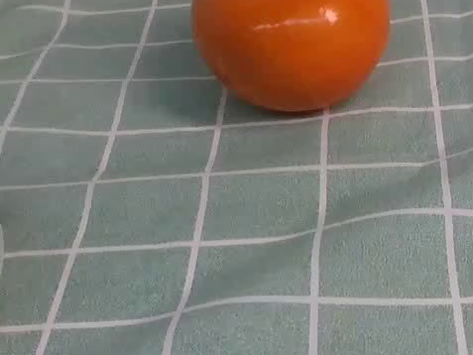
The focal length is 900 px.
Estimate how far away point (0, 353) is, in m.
0.312
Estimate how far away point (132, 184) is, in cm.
37.2
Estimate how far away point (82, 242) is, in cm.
35.0
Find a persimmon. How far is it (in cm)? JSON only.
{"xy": [290, 9], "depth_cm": 35.6}
